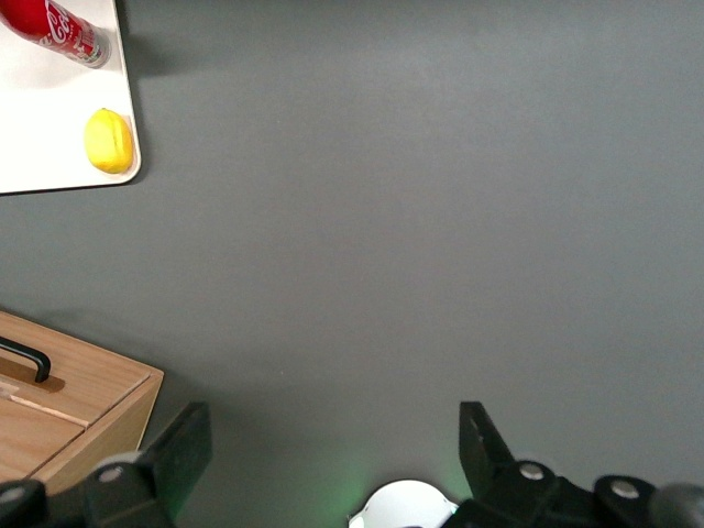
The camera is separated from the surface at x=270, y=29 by 56.4 cm.
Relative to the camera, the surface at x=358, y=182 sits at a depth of 60.0 cm.
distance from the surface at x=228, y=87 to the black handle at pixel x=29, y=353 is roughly 42.1 cm
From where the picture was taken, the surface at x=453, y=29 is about 56.9 cm away.
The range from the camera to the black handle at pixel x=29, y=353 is 51.1 cm.
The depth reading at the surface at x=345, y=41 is 56.9 cm.
